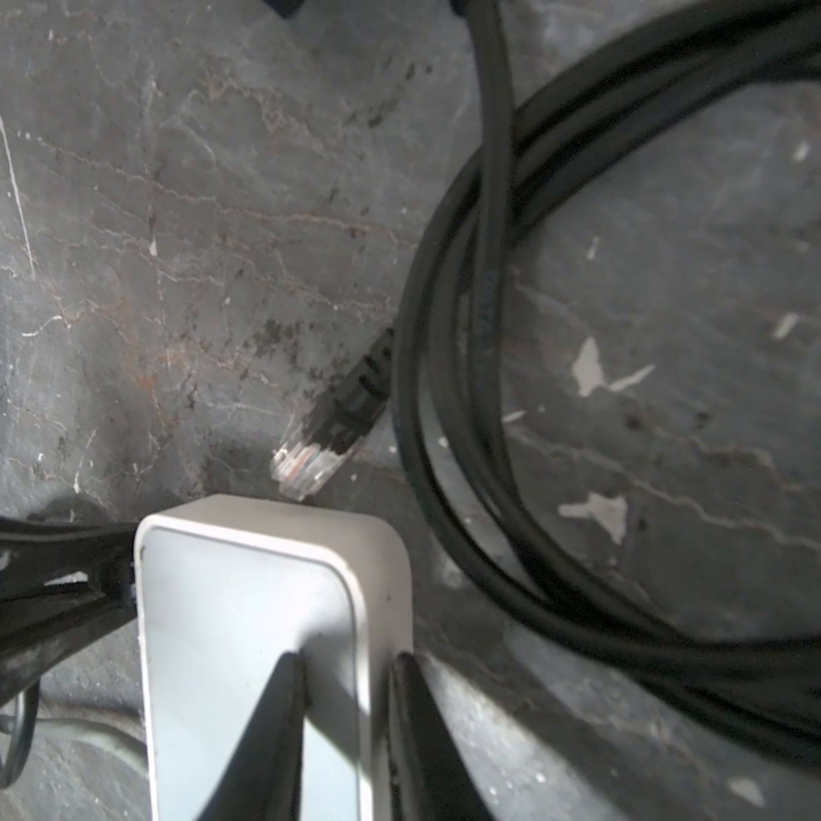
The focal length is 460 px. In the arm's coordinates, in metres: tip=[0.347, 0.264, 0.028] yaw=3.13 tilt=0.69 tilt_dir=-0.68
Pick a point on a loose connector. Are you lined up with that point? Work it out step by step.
Loose connector: pixel (307, 462)
Going straight down, the gripper lands at: (342, 674)
Offset right in the image ≈ -0.013 m
Offset up in the image ≈ 0.039 m
Image right, in the arm's axes = (cos(yaw), sin(yaw)) = (cos(3.13), sin(3.13)) = (-1.000, 0.012)
Image up, in the arm's axes = (-sin(yaw), cos(yaw)) = (-0.012, -1.000)
Move = offset right × image right + offset up × image up = -0.013 × (-1.000, 0.012) + 0.039 × (-0.012, -1.000) = (0.013, -0.039) m
New position = tip + move = (0.347, 0.264) + (0.013, -0.039) = (0.360, 0.225) m
Length of the move = √(0.013² + (-0.039)²) = 0.041 m
Lined up (within 0.02 m)? 0.041 ≥ 0.02, so no
